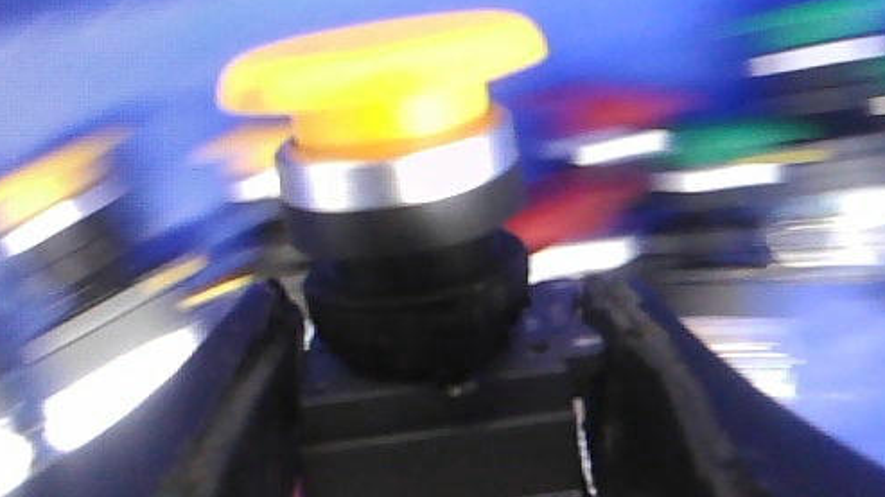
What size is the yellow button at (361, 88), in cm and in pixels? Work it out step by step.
Actual size ≈ 3.7 cm
Opposite edges: (220, 106), (522, 69)
Apparent size = √((522 − 220)² + (106 − 69)²) = 304 px
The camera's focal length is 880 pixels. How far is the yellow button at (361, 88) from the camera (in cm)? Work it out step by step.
Depth = focal length × actual size / apparent size = 880 × 3.7 / 304 = 10.7 cm
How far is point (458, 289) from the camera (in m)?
0.11
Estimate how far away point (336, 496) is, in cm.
11.0
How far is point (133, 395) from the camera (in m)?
0.23
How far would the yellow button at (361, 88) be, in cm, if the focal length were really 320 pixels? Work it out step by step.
Depth = focal length × actual size / apparent size = 320 × 3.7 / 304 = 3.9 cm
